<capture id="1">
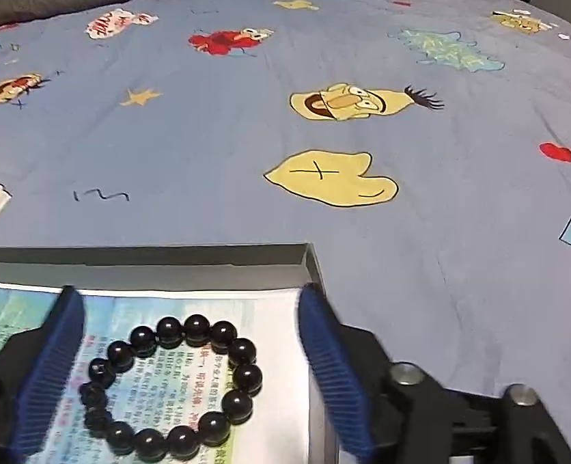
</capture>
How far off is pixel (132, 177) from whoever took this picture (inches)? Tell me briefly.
It's about 13.1 inches away.
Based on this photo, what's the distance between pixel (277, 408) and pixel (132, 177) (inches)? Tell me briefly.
My estimate is 9.1 inches.
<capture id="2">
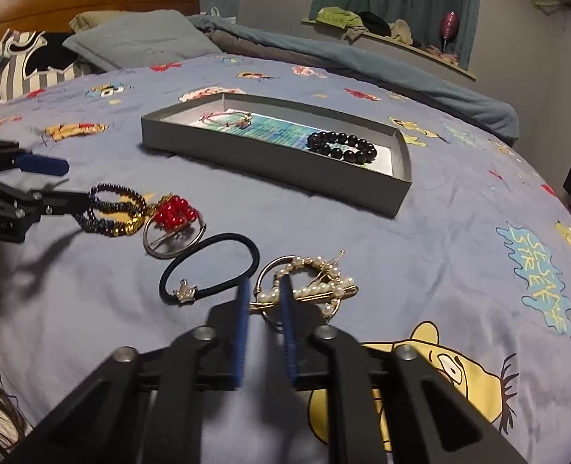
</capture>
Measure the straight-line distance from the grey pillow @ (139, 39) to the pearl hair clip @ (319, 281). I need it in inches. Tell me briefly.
Looks like 43.1 inches.
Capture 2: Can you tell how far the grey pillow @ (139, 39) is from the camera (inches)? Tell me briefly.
Roughly 26.6 inches from the viewpoint.
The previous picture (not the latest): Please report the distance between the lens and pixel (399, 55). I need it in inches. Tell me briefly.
Close to 20.5 inches.
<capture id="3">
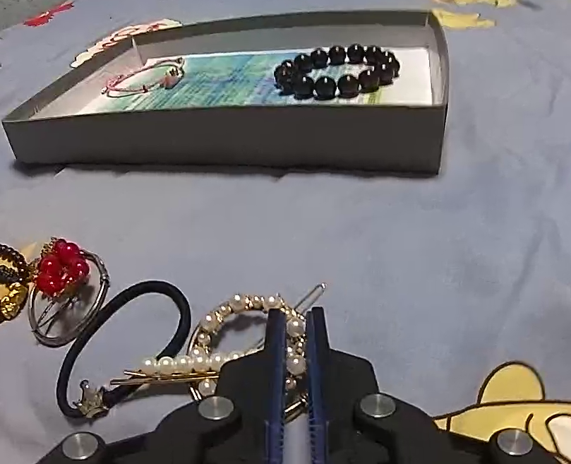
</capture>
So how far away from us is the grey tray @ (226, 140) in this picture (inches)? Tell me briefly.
8.5 inches or so.
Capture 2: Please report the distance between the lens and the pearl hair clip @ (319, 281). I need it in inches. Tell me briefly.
Depth: 5.8 inches.
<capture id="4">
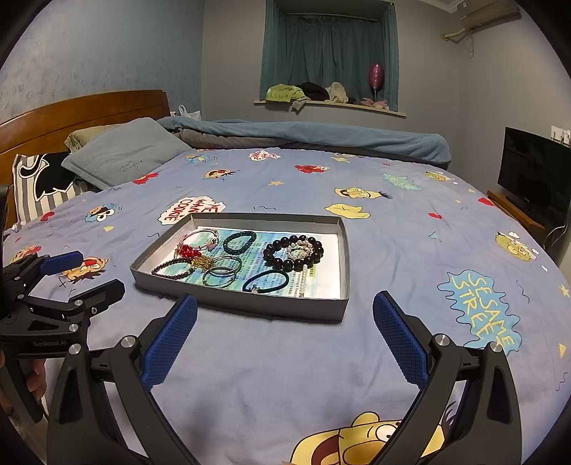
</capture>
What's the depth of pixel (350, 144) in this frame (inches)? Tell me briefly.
Close to 42.4 inches.
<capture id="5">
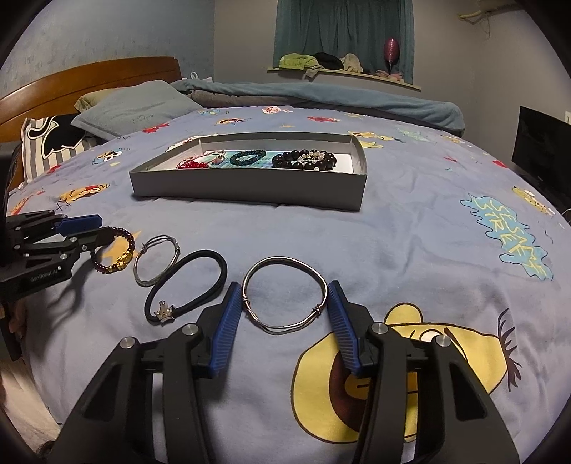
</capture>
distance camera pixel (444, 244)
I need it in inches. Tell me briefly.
Its depth is about 5.8 inches.
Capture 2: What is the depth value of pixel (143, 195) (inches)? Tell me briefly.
Maybe 7.6 inches.
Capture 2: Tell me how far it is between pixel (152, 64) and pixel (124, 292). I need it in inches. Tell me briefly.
It comes to 34.7 inches.
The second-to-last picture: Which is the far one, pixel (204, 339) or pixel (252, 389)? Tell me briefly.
Pixel (204, 339) is the farther one.
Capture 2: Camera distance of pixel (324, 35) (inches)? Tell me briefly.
Estimated at 71.1 inches.
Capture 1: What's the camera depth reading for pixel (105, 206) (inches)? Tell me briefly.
12.0 inches.
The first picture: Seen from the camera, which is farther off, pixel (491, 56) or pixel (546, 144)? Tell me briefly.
The farther one is pixel (491, 56).
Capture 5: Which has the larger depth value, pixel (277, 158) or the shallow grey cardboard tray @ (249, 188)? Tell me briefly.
Pixel (277, 158) is farther.
